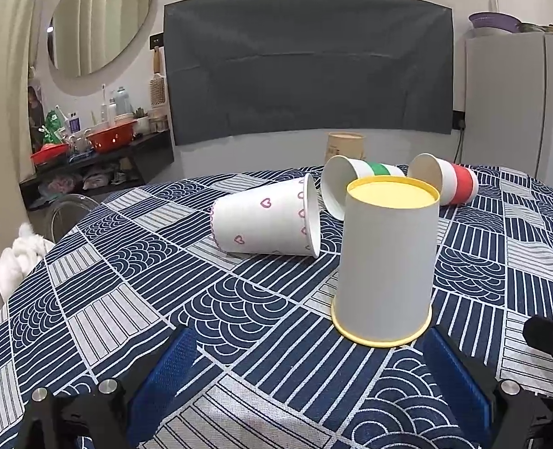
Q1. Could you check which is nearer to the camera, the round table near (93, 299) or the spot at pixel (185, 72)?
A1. round table near (93, 299)

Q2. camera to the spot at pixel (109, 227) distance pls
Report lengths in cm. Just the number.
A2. 36.1

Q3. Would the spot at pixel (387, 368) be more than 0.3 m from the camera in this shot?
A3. Nope

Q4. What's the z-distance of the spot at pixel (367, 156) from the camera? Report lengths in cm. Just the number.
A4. 106.4

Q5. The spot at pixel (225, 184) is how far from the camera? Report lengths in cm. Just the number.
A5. 47.2

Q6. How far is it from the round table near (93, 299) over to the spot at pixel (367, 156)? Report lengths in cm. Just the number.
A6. 106.1

